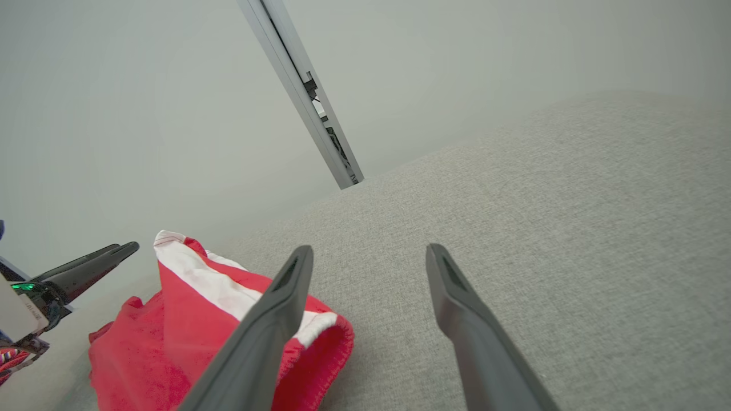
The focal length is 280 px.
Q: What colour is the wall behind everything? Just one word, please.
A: Grey
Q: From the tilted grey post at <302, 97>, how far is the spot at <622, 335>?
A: 57cm.
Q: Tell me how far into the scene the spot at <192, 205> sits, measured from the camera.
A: 67cm.
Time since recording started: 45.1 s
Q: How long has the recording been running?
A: 45.1 seconds
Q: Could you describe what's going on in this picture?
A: A pair of grey gripper fingers reaches over a light grey, fabric-like surface, with a bunched red cloth with a white stripe lying to the left. Another dark gripper with some exposed electronics comes in from the left edge. A metal post stands at a tilt in the background against a plain pale wall.
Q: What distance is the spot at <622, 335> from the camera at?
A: 13cm.
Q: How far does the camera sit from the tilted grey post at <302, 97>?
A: 57cm.
